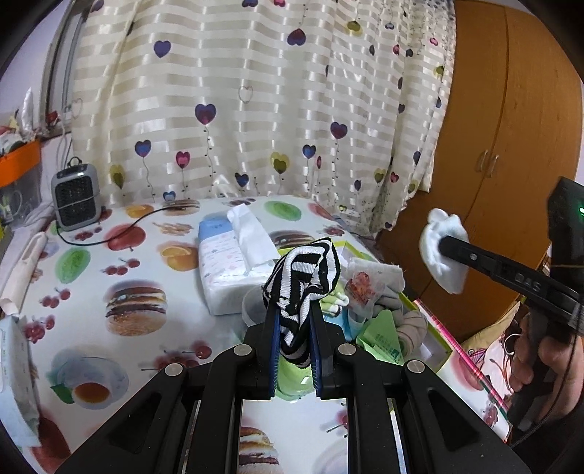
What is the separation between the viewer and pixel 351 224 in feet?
3.230

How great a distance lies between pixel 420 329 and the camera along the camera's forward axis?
245mm

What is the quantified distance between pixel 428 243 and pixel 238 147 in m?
0.582

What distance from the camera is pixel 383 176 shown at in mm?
929

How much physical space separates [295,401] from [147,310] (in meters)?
0.214

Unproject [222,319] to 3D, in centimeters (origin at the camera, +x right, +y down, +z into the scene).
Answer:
(-8.8, 9.1, 26.6)

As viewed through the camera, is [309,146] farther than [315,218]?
Yes

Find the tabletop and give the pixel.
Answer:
[91,277]

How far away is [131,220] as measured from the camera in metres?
0.394

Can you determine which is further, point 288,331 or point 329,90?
point 329,90

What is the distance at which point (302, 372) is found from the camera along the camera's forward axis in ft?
0.565

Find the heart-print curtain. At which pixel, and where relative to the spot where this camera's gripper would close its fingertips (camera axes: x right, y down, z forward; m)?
(256, 102), offset (-0.099, -0.443, 0.401)

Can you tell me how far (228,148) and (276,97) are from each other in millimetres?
212

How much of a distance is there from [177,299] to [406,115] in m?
1.007

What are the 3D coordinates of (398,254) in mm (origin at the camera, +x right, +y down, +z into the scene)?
(556, 33, 1084)

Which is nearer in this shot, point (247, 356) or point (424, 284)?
point (247, 356)

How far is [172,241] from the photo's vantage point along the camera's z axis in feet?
1.212

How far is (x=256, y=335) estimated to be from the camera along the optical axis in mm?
89

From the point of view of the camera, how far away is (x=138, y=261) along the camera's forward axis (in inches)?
12.13
